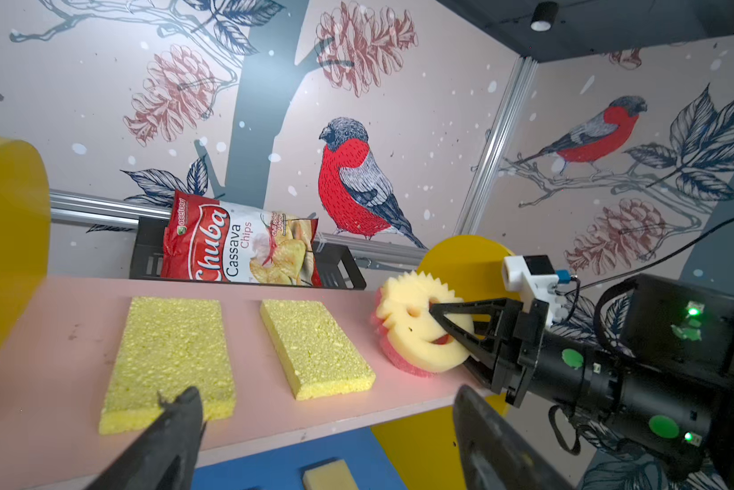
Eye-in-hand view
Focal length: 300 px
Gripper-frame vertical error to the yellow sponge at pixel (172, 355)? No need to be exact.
9 centimetres down
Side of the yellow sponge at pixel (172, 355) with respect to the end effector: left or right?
Left
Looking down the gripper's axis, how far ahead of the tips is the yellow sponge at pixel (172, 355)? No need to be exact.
10 centimetres
